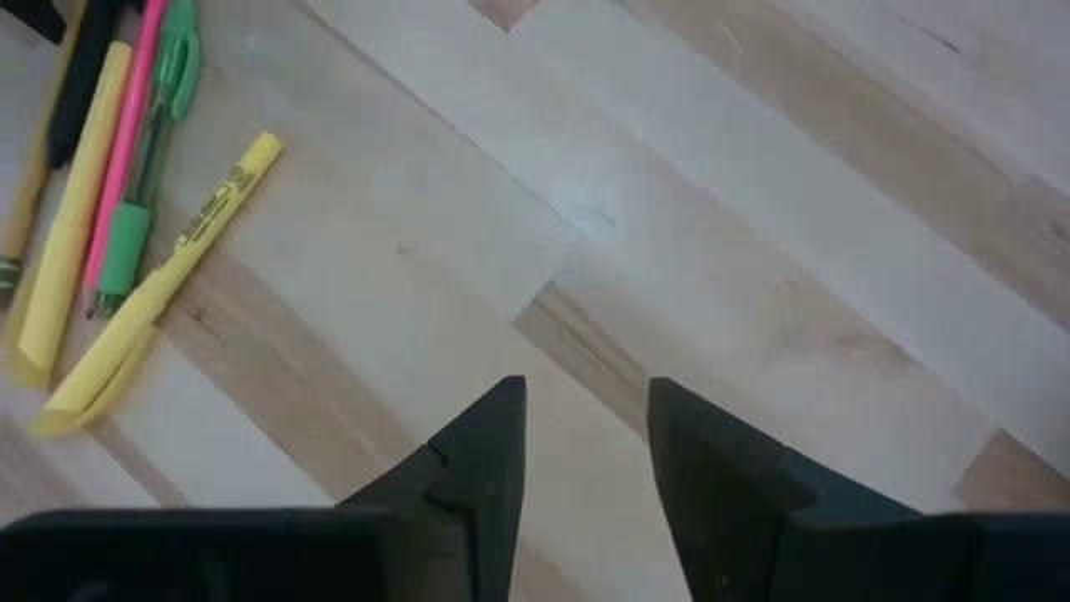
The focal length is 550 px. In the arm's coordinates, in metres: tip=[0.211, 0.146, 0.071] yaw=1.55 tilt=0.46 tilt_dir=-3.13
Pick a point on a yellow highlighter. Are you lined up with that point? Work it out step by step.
Yellow highlighter: pixel (87, 395)
Spot straight below the gripper: (569, 380)
Error right in the image ≈ -0.174 m
Error up in the image ≈ -0.007 m
Image right, in the arm's axes = (cos(yaw), sin(yaw)) = (cos(1.55), sin(1.55)) = (0.021, 1.000)
Image up, in the arm's axes = (-sin(yaw), cos(yaw)) = (-1.000, 0.021)
Move = error right · image right + error up · image up = -0.174 · (0.021, 1.000) + (-0.007) · (-1.000, 0.021) = (0.003, -0.174) m
New position = tip + move = (0.211, 0.146) + (0.003, -0.174) = (0.214, -0.028) m
Distance to move = √(0.003² + (-0.174)²) = 0.174 m
Lined up (within 0.02 m)? 0.174 ≥ 0.02, so no
